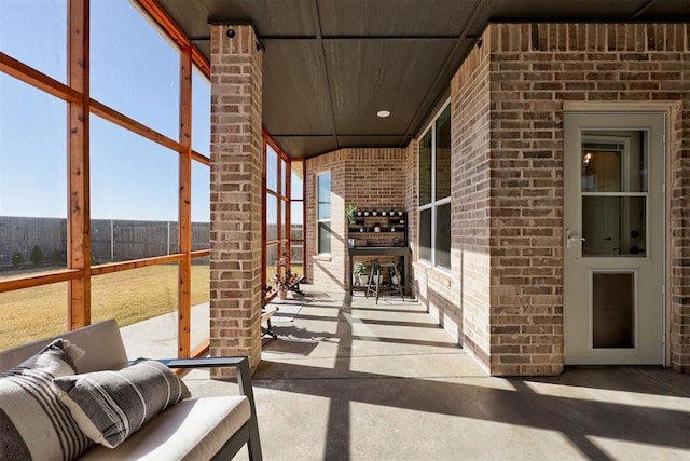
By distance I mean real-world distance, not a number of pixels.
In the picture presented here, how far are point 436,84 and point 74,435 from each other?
4258 millimetres

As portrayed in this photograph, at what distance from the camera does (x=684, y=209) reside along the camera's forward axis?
283cm

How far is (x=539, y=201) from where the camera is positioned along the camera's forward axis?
2.80 meters

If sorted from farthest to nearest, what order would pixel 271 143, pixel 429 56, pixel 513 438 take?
pixel 271 143, pixel 429 56, pixel 513 438

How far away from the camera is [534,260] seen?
2.80m

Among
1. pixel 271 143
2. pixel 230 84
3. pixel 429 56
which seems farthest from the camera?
pixel 271 143

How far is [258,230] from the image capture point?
9.95ft

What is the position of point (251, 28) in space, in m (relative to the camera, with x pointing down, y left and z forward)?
(-1.69, 0.78, 2.75)

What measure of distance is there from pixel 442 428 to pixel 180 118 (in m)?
3.28

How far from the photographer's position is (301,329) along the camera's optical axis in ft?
13.5

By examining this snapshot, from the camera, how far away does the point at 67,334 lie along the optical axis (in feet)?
4.91

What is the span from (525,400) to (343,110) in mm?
3988

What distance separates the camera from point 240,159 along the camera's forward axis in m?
2.76

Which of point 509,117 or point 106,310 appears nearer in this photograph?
point 106,310

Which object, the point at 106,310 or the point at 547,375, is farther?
the point at 547,375

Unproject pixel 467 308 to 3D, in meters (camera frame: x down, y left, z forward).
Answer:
(0.78, -1.23, 3.31)

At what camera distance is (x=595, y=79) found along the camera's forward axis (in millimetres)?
2799

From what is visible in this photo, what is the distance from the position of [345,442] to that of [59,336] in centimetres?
157

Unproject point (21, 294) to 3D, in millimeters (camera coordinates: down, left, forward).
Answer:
(307, 1562, 1580)

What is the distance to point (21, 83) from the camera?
1.58 metres

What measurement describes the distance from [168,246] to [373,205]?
4544 mm

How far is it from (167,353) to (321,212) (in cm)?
509
